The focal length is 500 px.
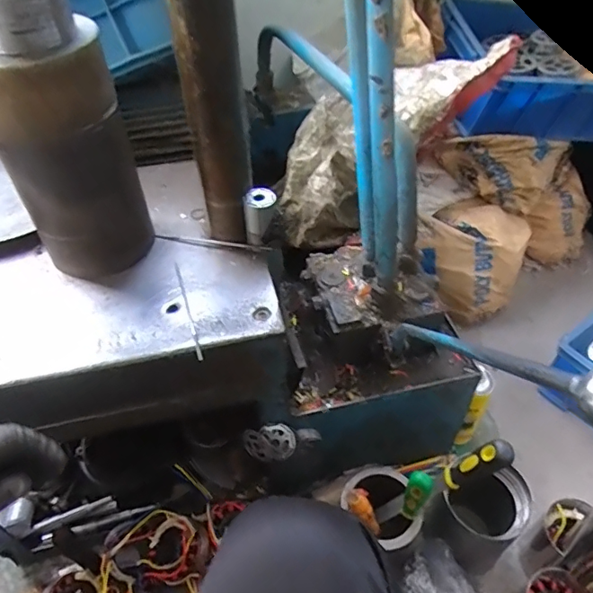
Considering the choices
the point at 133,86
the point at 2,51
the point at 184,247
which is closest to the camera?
the point at 2,51

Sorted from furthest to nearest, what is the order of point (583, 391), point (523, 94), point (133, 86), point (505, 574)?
point (523, 94) > point (133, 86) > point (505, 574) > point (583, 391)

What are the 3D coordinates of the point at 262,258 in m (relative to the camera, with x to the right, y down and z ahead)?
(-0.042, -0.048, 0.628)

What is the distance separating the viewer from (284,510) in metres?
0.401

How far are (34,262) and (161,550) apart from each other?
44.8 centimetres

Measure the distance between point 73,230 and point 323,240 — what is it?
1.229 feet

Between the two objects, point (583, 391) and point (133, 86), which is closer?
point (583, 391)

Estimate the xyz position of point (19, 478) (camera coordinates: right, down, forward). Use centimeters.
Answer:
(-23.5, 15.4, 42.4)

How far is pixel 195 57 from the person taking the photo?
19.02 inches

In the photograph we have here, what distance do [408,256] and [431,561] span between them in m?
0.440

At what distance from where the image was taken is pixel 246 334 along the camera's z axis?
21.53 inches

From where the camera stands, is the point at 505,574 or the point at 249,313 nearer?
the point at 249,313

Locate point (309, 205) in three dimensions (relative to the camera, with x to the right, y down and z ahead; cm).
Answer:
(2.0, -14.3, 78.4)

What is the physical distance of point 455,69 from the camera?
0.705 m

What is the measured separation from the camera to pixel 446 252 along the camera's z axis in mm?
1045

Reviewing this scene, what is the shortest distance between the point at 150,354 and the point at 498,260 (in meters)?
0.773

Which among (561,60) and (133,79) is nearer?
(133,79)

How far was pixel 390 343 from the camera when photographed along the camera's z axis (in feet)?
2.179

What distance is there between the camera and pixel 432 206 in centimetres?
111.4

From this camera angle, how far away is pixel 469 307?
1.070 metres

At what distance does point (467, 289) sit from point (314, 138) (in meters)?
0.473

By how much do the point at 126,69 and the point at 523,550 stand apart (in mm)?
958

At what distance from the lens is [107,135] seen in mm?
518
